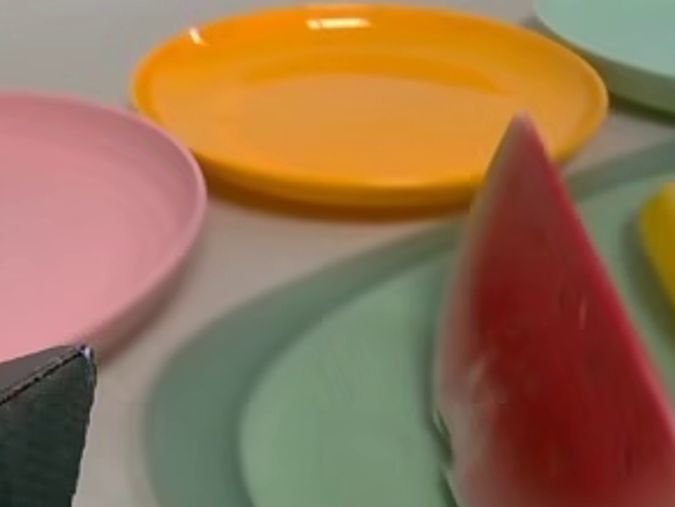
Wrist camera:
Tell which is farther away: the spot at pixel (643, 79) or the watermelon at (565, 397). spot at pixel (643, 79)
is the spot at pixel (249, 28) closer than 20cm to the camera Nope.
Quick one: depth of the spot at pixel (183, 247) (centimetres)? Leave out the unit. 26.3
